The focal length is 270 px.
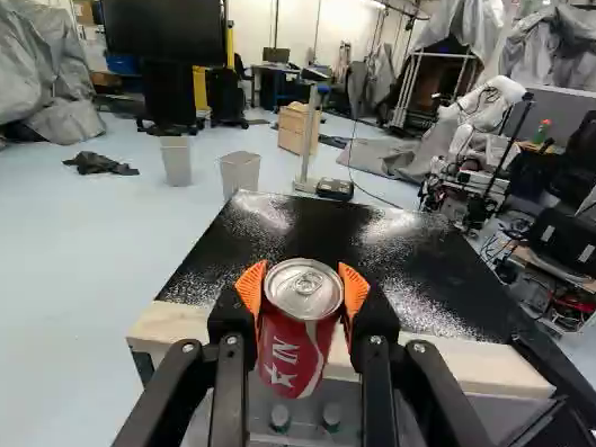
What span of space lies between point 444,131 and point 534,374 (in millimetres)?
2689

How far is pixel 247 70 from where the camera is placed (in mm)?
6686

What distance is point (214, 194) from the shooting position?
2.433 m

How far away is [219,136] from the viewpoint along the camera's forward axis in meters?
4.258

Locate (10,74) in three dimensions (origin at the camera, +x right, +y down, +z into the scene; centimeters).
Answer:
(-285.7, -148.0, 269.6)

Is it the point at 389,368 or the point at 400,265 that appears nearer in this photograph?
the point at 389,368

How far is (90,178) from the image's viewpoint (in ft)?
8.159

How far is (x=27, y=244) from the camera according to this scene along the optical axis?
1.601m

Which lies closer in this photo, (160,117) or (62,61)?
(62,61)

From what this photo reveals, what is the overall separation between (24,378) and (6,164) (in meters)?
2.661

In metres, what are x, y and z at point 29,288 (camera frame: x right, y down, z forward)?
(-1.293, 0.316, 1.307)

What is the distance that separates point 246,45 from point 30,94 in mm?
4630

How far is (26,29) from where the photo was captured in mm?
2688

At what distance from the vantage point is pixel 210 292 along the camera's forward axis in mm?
326

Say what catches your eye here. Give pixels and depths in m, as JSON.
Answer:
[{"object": "shiny red cylindrical metal can", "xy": [298, 342], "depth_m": 0.185}]

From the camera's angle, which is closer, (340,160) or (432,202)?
(432,202)

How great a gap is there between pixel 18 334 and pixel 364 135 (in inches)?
214.47

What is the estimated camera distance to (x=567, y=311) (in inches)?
49.73
